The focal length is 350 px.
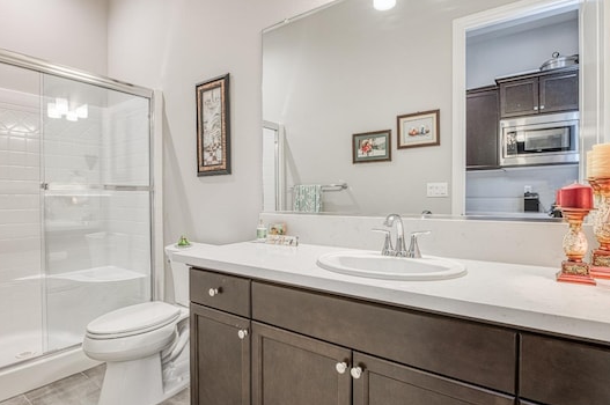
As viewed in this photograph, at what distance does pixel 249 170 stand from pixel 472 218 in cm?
120

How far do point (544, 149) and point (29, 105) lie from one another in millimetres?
3135

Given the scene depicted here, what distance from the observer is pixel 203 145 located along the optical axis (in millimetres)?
2243

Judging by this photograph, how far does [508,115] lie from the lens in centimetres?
130

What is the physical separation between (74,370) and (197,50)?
2156 mm

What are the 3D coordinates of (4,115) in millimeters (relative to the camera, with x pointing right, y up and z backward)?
(-2108, 612, -2383)

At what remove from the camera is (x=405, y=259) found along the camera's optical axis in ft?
4.34

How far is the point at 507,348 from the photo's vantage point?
0.81 m

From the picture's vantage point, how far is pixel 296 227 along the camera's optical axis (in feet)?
6.01

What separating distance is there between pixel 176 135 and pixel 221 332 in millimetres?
1574

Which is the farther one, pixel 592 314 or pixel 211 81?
pixel 211 81

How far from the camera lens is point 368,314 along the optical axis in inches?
39.4

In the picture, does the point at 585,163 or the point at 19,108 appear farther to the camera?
the point at 19,108

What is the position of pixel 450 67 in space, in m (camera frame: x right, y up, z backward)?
(0.57, 0.53, -1.40)

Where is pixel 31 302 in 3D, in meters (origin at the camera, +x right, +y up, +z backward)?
(-1.94, -0.71, -2.43)

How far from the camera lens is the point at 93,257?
7.86ft

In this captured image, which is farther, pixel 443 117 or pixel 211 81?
pixel 211 81

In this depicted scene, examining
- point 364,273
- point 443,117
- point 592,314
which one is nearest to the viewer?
point 592,314

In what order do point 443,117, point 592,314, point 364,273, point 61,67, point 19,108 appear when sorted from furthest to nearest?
point 19,108 → point 61,67 → point 443,117 → point 364,273 → point 592,314

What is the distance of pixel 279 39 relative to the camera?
1.89 m

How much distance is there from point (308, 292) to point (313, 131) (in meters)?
0.93

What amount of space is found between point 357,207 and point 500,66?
2.56 feet

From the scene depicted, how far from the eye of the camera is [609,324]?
27.5 inches
